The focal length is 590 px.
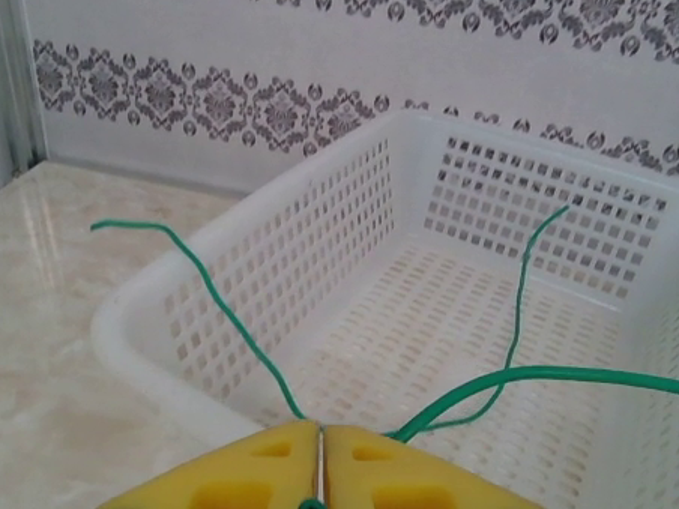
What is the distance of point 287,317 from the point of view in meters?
0.373

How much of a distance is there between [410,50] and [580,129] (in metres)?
0.153

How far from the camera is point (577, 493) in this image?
317 mm

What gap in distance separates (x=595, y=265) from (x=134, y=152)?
43.8 cm

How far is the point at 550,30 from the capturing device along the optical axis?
451 millimetres

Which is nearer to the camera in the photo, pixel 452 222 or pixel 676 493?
pixel 676 493

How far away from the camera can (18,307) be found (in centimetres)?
39.5

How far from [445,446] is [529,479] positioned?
0.046 metres

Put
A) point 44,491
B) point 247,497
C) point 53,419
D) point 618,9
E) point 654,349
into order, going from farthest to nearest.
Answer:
point 618,9 > point 654,349 > point 53,419 > point 44,491 > point 247,497

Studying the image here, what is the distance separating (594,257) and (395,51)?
22.5 centimetres

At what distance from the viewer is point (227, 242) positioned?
0.310 m

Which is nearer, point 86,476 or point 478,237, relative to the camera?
point 86,476

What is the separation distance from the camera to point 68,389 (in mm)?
343

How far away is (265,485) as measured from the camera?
0.238 feet

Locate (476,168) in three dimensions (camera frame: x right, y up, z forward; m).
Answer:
(0.108, 0.068, 0.469)

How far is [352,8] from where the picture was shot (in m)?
0.473

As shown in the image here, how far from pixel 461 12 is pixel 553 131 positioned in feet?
0.406

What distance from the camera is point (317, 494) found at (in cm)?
7.1

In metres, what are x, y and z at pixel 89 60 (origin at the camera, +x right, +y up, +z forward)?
(-0.238, 0.184, 0.547)

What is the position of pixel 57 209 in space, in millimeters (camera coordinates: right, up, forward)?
(-242, 39, 497)

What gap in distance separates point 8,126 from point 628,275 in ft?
1.891

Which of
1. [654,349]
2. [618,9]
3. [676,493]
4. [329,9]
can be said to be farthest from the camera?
[329,9]

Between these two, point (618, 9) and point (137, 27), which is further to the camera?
point (137, 27)
